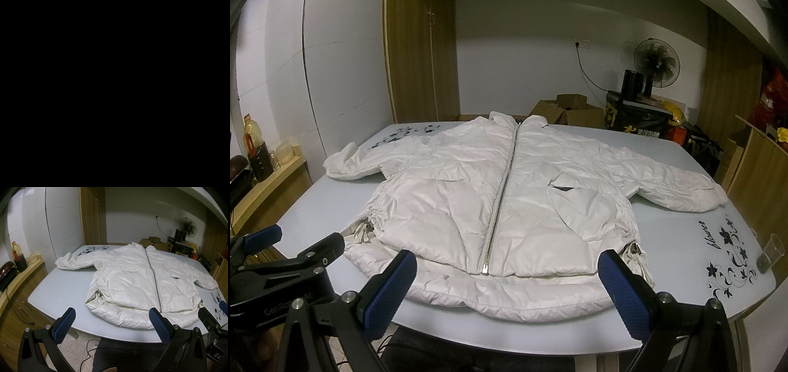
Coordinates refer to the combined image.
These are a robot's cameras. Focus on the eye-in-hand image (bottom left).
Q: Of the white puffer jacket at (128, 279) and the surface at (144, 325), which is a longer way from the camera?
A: the white puffer jacket at (128, 279)
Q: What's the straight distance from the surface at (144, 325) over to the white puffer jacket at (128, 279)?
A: 21.2 cm
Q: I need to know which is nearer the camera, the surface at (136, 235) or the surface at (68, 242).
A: the surface at (68, 242)
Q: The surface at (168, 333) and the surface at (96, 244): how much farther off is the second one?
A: 136.8 cm
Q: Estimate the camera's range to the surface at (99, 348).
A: 34.0 cm
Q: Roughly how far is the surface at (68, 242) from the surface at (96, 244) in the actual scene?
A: 78.9 cm
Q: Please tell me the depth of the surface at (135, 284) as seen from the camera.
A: 36.6 cm
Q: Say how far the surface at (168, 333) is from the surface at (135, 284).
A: 31.2 cm
